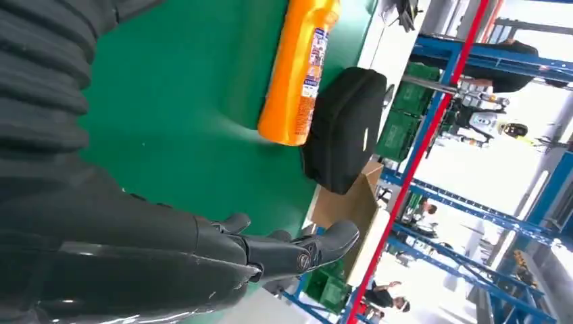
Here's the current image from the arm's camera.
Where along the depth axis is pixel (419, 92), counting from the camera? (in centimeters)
About 236.8 cm
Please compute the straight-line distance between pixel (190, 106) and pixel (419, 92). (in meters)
About 2.404 m
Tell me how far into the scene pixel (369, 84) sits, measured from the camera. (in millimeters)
About 616 mm
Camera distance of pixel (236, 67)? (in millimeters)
About 389 mm
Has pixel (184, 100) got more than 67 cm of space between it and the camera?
No
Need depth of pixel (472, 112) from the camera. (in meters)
About 3.743 m
